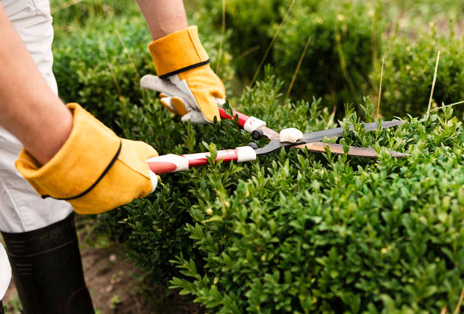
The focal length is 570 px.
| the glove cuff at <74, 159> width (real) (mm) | 138 |
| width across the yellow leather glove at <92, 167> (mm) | 142 |
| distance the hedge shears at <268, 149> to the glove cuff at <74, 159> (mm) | 348 |
